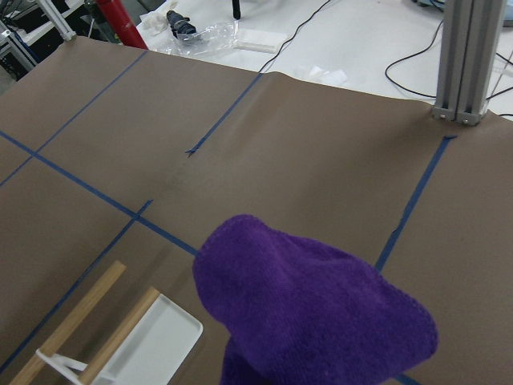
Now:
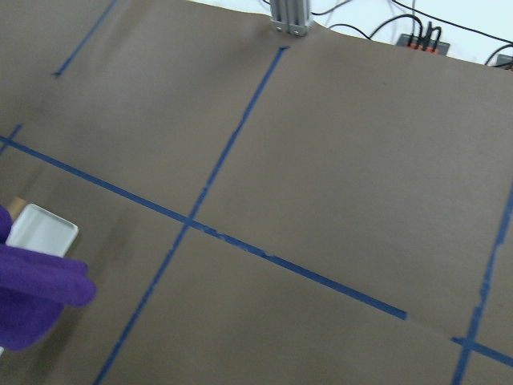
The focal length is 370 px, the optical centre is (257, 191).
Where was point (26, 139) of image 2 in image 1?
[154, 216]
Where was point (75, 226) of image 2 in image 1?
[199, 323]
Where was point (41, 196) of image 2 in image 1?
[165, 283]
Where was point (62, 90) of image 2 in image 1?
[194, 168]
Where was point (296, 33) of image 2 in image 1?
[464, 122]
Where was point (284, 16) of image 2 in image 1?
[452, 103]
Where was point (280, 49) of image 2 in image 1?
[445, 138]
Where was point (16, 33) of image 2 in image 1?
[154, 112]
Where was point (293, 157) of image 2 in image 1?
[479, 270]
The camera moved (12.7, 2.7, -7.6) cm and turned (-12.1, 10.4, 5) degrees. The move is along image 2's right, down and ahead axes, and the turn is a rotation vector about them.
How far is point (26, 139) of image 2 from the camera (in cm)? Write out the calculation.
In image 1: (154, 216)
Lens distortion: small
Without the rotation = (154, 216) rotated by (12.1, -10.4, -5) degrees = (75, 149)
Shift in x = 75 − 26 = 49 px
Pixels from centre = 75 − 257 = -182 px
Depth = (focal length × move right − pixels from centre × move ahead) ÷ shift = (370 × 12.7 − (-182) × (-7.6)) ÷ 49 = (4699 − 1383.2) ÷ 49 = 3315.8 ÷ 49 = 67.7 cm
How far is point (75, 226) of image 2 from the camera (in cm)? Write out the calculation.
In image 1: (199, 323)
Lens distortion: small
Without the rotation = (199, 323) rotated by (12.1, -10.4, -5) degrees = (141, 251)
Shift in x = 141 − 75 = 66 px
Pixels from centre = 141 − 257 = -116 px
Depth = (focal length × move right − pixels from centre × move ahead) ÷ shift = (370 × 12.7 − (-116) × (-7.6)) ÷ 66 = (4699 − 881.6) ÷ 66 = 3817.4 ÷ 66 = 57.8 cm
